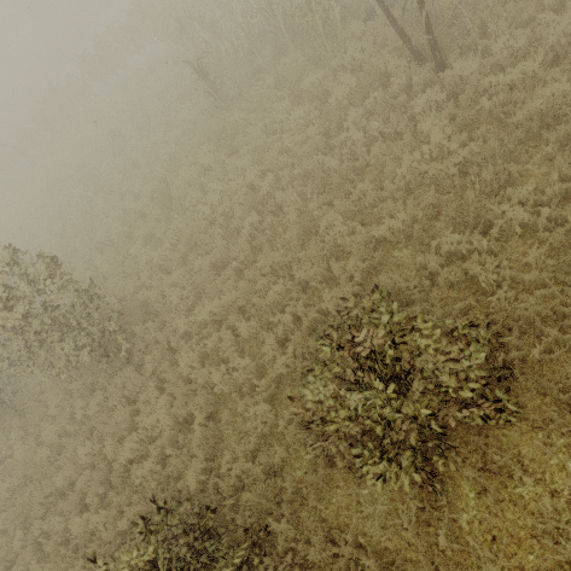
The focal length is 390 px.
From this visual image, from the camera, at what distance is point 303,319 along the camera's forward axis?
7.02 m

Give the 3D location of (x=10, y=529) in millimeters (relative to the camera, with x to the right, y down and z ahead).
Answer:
(-6782, 6002, 8684)

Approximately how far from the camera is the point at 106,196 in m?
14.3

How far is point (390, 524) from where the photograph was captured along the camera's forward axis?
16.8 feet

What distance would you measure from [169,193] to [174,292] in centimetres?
449

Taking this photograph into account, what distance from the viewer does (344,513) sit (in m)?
5.47

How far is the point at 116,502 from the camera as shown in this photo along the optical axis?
25.0 ft

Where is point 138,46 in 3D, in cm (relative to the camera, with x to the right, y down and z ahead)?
(-799, -1270, 2189)

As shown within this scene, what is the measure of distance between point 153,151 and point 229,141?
12.5ft

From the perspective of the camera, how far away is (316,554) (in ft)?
16.5

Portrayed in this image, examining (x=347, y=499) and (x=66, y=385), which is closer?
(x=347, y=499)

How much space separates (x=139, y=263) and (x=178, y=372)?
178 inches

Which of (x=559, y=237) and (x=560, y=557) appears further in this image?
(x=559, y=237)

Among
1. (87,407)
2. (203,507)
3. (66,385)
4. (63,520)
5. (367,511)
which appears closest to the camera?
(367,511)

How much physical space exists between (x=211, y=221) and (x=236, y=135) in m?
2.77

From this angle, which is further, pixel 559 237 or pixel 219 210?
pixel 219 210

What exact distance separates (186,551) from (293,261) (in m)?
5.45

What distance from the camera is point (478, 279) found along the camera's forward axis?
19.4 ft

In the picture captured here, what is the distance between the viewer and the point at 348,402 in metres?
3.98

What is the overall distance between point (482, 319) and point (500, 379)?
1.17 meters

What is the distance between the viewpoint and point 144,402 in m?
8.73

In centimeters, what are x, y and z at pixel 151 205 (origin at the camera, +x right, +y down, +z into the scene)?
(-439, -253, 1273)

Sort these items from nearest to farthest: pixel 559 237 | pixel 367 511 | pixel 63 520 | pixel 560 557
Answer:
pixel 560 557 < pixel 367 511 < pixel 559 237 < pixel 63 520
